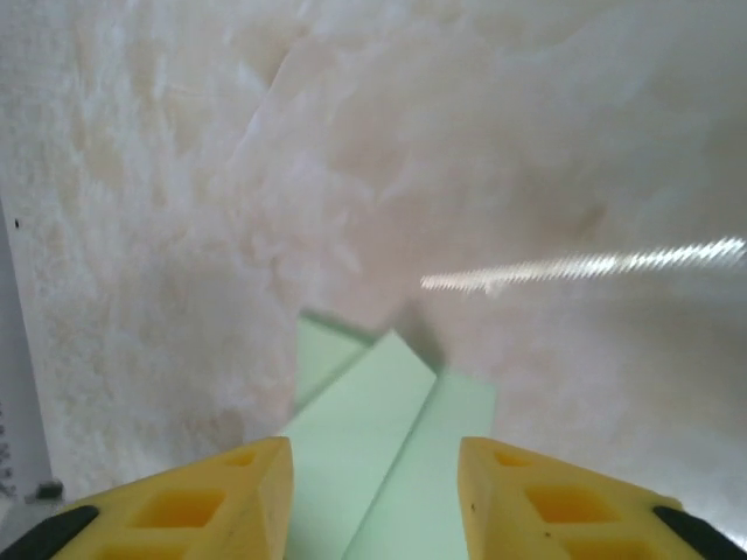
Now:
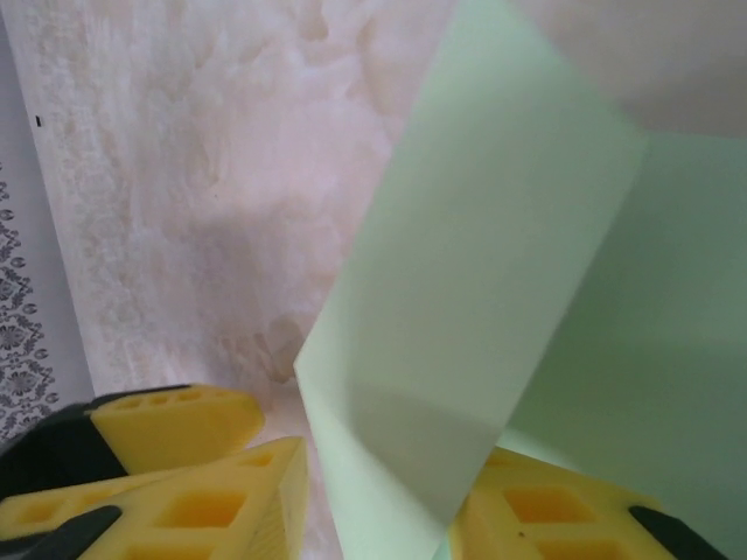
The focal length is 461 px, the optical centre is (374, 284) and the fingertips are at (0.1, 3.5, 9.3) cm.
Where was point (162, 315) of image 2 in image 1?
[133, 400]
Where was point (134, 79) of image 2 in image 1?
[123, 228]
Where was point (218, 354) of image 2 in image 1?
[182, 433]
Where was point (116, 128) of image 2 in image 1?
[101, 254]
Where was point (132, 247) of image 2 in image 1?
[107, 344]
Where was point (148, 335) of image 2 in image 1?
[117, 415]
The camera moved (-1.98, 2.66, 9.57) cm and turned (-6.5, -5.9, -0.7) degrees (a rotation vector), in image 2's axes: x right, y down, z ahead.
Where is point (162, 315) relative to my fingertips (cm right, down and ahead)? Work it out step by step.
Same point in image 1: (133, 400)
Lens distortion: small, but the parallax is too slight for a reliable depth
Depth by eye ≈ 27.6 cm
Right of the camera = (x - centre x) * depth / focal length = (162 - 374) * 27.6 / 461 = -12.7 cm
Down from the camera = (y - centre y) * depth / focal length = (315 - 284) * 27.6 / 461 = 1.9 cm
From the fingertips = (right, down, depth) - fingertips = (-12.7, 1.9, 27.6) - (0.1, 3.5, 9.3) = (-12.8, -1.6, 18.3) cm
Would closing now pinch that exact spot? no
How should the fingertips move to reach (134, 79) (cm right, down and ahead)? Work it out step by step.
Same point in image 1: (123, 228)
Lens distortion: small
Corrected for the turn = (123, 228) rotated by (6.5, 5.9, 0.7) degrees = (178, 175)
Parallax in y = 175 - 79 = 96 px
Pixels from centre = 175 - 284 = -109 px
Depth = (focal length * move down - pixels from centre * move ahead) / parallax = (461 * 2.66 - (-109) * 9.57) / 96 = (1226.26 - (-1043.13)) / 96 = 2269.39 / 96 = 23.6 cm
Right of the camera ≈ -12.4 cm
Down from the camera ≈ -10.7 cm
From the fingertips = (right, down, depth) - fingertips = (-12.4, -10.7, 23.6) - (0.1, 3.5, 9.3) = (-12.5, -14.2, 14.3) cm
Would closing now pinch that exact spot? no
